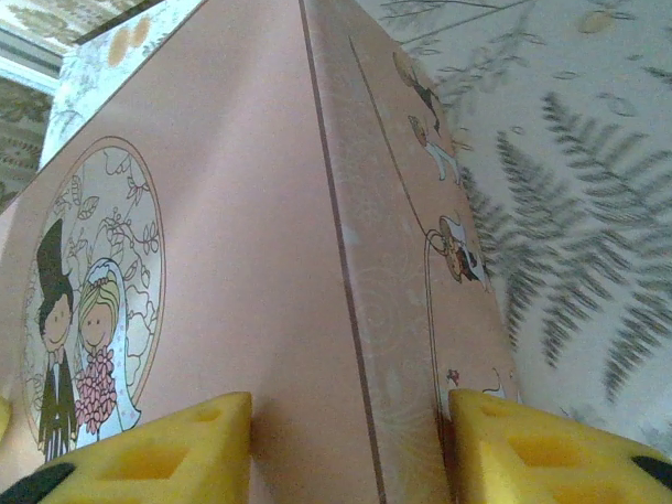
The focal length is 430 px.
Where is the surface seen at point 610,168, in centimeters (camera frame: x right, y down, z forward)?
(8.6, -2.6, 13.2)

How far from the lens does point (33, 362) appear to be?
6.98 inches

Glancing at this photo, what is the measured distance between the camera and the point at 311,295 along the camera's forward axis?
9.1 cm

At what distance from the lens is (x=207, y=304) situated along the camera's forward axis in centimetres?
11.2

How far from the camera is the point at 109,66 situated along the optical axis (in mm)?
400

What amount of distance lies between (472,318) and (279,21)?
0.097m

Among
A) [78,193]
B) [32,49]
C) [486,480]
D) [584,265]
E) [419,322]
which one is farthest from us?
[32,49]

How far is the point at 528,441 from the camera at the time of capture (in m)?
0.070

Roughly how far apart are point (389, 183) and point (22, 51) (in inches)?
23.05

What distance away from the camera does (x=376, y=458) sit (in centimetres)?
7.5

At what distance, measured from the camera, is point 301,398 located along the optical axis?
87mm

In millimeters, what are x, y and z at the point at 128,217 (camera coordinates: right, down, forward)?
(-71, -12, 147)

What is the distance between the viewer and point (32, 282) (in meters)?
0.192

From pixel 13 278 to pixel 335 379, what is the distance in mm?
200

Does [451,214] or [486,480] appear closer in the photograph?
[486,480]

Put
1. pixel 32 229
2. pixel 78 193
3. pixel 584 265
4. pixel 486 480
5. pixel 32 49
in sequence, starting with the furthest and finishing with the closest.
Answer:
pixel 32 49
pixel 32 229
pixel 78 193
pixel 584 265
pixel 486 480

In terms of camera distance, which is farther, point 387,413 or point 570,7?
point 570,7

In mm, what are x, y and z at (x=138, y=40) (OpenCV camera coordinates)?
(-170, -181, 368)

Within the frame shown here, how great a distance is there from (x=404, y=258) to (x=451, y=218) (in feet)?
0.138

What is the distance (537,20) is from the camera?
0.153m

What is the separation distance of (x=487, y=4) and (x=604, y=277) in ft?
0.374

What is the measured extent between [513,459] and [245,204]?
8.0cm
